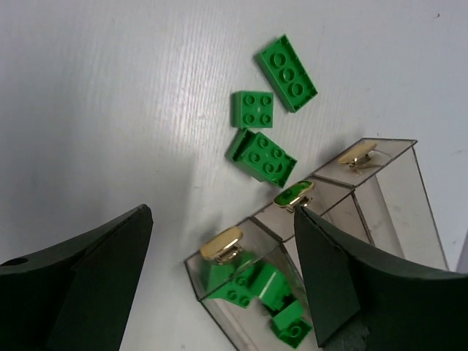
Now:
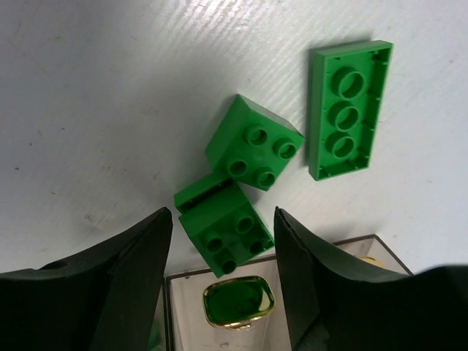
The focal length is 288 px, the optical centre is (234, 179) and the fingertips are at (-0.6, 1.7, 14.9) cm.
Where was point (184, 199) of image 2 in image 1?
[233, 152]
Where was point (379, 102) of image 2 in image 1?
[298, 59]
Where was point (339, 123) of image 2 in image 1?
[288, 79]
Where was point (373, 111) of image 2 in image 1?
[299, 65]
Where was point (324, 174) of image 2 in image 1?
[297, 107]
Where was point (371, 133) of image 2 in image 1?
[306, 75]
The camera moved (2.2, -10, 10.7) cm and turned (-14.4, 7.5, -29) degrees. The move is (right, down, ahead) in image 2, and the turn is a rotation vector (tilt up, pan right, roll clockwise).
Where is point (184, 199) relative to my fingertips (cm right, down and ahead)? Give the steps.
Same point in image 1: (233, 152)
Lens distortion: small
With the camera's turn undone = (233, 152) rotated by (14.4, -7.5, 29) degrees = (228, 72)
Shift in y = 72 − 199 = -127 px
Pixels from centre = 72 − 179 = -107 px
Depth = (focal length × move down − pixels from centre × move ahead) / shift = (288 × (-10) − (-107) × 10.7) / (-127) = (-2880 − (-1144.9)) / (-127) = -1735.1 / (-127) = 13.7 cm
Right of the camera = (x − centre x) × depth / focal length = (184 − 234) × 13.7 / 288 = -2.4 cm
Down from the camera = (y − centre y) × depth / focal length = (199 − 179) × 13.7 / 288 = 1.0 cm
From the fingertips = (right, down, depth) − fingertips = (-2.4, 1.0, 13.7) − (-0.6, 1.7, 14.9) = (-1.8, -0.7, -1.2) cm
Is that point where the fingertips would close? maybe
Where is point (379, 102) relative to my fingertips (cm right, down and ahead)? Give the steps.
Same point in image 1: (298, 59)
Lens distortion: small
With the camera's turn undone = (298, 59) rotated by (14.4, -7.5, 29) degrees = (340, 16)
Shift in y = 16 − 102 = -86 px
Pixels from centre = 16 − 179 = -163 px
Depth = (focal length × move down − pixels from centre × move ahead) / shift = (288 × (-10) − (-163) × 10.7) / (-86) = (-2880 − (-1744.1)) / (-86) = -1135.9 / (-86) = 13.2 cm
Right of the camera = (x − centre x) × depth / focal length = (379 − 234) × 13.2 / 288 = 6.6 cm
Down from the camera = (y − centre y) × depth / focal length = (102 − 179) × 13.2 / 288 = -3.5 cm
From the fingertips = (right, down, depth) − fingertips = (6.6, -3.5, 13.2) − (-0.6, 1.7, 14.9) = (7.2, -5.2, -1.7) cm
Is that point where the fingertips would close? no
